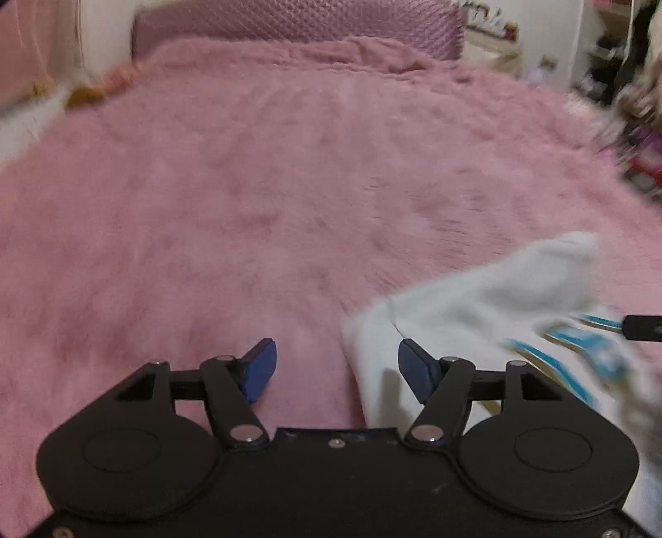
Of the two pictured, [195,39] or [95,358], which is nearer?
[95,358]

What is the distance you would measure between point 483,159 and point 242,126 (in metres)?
0.40

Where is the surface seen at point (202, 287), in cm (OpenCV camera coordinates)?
(-9.8, 1.3, 20.9)

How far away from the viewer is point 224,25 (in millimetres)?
1238

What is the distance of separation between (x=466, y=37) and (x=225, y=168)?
1857 mm

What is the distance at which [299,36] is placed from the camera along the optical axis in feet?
4.38

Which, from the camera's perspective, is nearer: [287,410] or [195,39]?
[287,410]

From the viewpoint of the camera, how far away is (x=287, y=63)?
107.5 centimetres

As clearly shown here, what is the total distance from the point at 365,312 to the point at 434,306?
4.6cm

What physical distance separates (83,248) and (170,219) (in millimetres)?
99

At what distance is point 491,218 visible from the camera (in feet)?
1.02

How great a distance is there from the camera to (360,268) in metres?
0.24

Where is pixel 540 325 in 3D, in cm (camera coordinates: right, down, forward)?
(15.0, 4.1, 19.1)

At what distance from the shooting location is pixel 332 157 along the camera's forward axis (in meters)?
0.39

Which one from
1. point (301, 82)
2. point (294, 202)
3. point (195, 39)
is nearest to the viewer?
point (294, 202)

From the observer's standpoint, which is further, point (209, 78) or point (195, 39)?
point (195, 39)

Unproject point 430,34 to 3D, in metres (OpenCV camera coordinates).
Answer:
(0.533, -1.365, 1.363)

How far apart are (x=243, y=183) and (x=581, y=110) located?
1.25 metres

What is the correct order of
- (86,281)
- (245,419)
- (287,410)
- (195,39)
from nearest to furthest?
(245,419) → (287,410) → (86,281) → (195,39)

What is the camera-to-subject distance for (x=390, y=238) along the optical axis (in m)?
0.27

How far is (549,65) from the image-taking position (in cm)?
156.6

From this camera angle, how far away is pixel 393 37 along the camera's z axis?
1383mm

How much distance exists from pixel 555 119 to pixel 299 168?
36.29 inches
